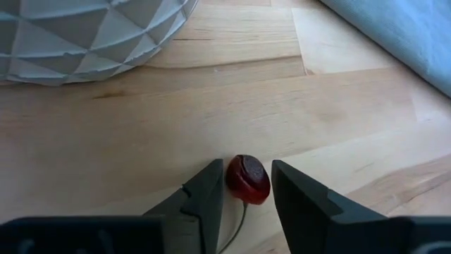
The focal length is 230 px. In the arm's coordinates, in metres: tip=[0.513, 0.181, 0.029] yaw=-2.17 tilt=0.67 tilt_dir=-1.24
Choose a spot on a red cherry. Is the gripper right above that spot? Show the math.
Red cherry: at (248, 183)
Spot straight below the gripper: (248, 168)
Error right in the picture ≈ -0.003 m
Error up in the picture ≈ -0.007 m
Picture right, in the arm's axes = (cos(yaw), sin(yaw)) = (cos(-2.17), sin(-2.17)) = (-0.564, -0.826)
Picture up, in the arm's axes = (-sin(yaw), cos(yaw)) = (0.826, -0.564)
Move = error right · picture right + error up · picture up = -0.003 · (-0.564, -0.826) + (-0.007) · (0.826, -0.564) = (-0.004, 0.006) m
Target = tip + move = (0.513, 0.181) + (-0.004, 0.006) = (0.509, 0.187) m
Distance to move = √((-0.004)² + 0.006²) = 0.007 m
Lined up (within 0.02 m)? 0.007 < 0.02, so yes
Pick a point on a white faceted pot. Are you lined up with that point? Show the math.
White faceted pot: at (74, 41)
Spot straight below the gripper: (248, 168)
Error right in the picture ≈ -0.069 m
Error up in the picture ≈ 0.032 m
Picture right, in the arm's axes = (cos(yaw), sin(yaw)) = (cos(-2.17), sin(-2.17)) = (-0.564, -0.826)
Picture up, in the arm's axes = (-sin(yaw), cos(yaw)) = (0.826, -0.564)
Move = error right · picture right + error up · picture up = -0.069 · (-0.564, -0.826) + 0.032 · (0.826, -0.564) = (0.065, 0.039) m
Target = tip + move = (0.513, 0.181) + (0.065, 0.039) = (0.578, 0.220) m
Distance to move = √(0.065² + 0.039²) = 0.076 m
Lined up (within 0.02 m)? 0.076 ≥ 0.02, so no
